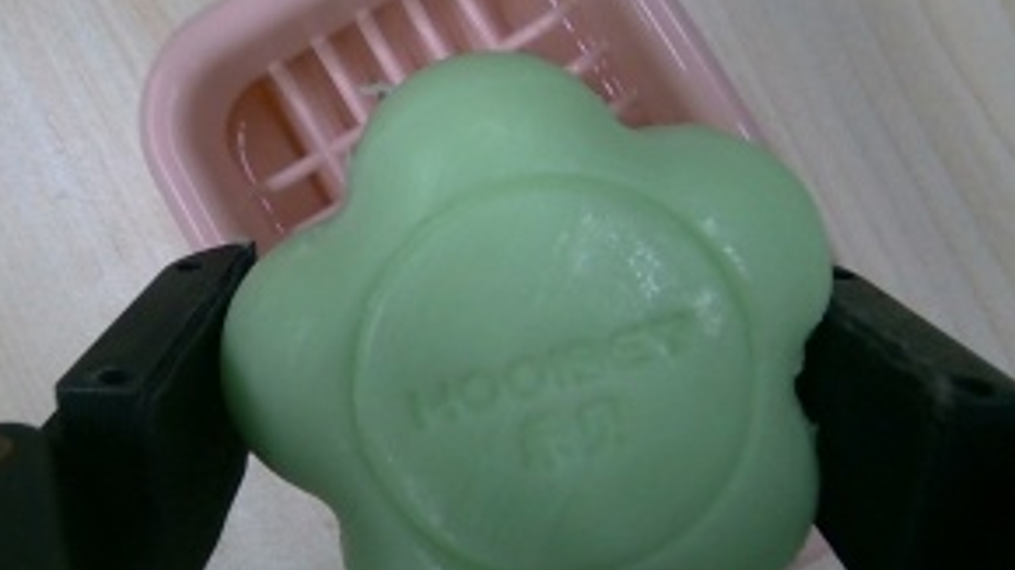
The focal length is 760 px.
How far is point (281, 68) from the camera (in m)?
0.129
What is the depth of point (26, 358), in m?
0.154
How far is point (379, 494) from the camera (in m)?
0.071
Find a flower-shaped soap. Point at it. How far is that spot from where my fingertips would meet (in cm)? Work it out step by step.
Where the fingertips would meet: at (486, 281), depth ≈ 11.2 cm
Flower-shaped soap: at (512, 351), depth ≈ 6.9 cm
Forward = object depth − fingertip depth = 6.9 − 11.2 = -4.3 cm
Right of the fingertips ≈ -0.1 cm
Down from the fingertips ≈ 0.4 cm
Total distance = √(forward² + right² + down²) = √((-4.3)² + (-0.1)² + 0.4²) = 4.3 cm
